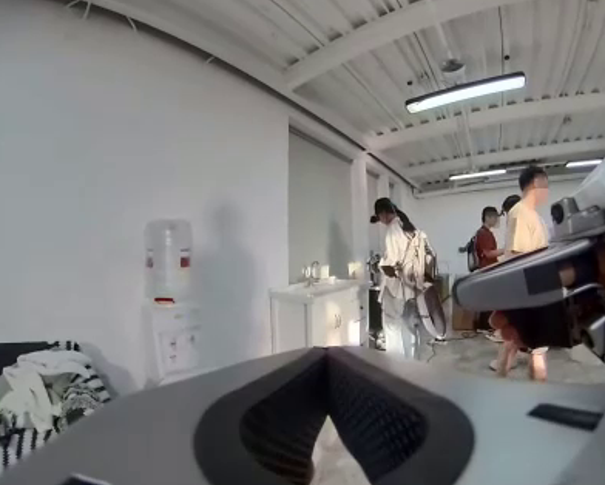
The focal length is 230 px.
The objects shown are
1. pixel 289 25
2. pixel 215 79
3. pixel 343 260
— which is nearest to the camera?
pixel 289 25

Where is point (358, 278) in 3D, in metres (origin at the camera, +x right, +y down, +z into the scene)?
(0.789, 0.515, 3.193)

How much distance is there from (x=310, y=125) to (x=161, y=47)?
1694mm

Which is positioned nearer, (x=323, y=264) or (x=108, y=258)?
(x=108, y=258)

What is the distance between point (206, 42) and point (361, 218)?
2886mm

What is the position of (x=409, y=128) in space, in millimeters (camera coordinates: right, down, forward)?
(1484, -1569, 2822)

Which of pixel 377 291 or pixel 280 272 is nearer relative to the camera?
pixel 280 272

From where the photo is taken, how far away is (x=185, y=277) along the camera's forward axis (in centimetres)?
120.5

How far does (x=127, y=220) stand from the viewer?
118.1 cm

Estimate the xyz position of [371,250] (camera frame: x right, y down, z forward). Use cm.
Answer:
(107.3, 13.8, 353.8)

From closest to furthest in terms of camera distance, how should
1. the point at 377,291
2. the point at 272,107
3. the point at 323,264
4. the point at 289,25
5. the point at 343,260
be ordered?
the point at 289,25 → the point at 272,107 → the point at 377,291 → the point at 323,264 → the point at 343,260

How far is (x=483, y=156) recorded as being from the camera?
3.306 m

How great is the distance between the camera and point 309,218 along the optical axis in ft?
8.487

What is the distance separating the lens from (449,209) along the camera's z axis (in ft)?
13.403

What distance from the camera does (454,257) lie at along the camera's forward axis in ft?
13.293

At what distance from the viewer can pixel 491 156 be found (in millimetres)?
3217

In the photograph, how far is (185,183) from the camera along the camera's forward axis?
57.17 inches

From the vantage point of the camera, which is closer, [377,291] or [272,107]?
[272,107]

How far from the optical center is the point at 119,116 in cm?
110.3

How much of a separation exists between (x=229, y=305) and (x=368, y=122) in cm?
279.4

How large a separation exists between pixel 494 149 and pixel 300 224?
12.142 ft

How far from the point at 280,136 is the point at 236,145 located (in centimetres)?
53.2

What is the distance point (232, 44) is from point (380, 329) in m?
3.054
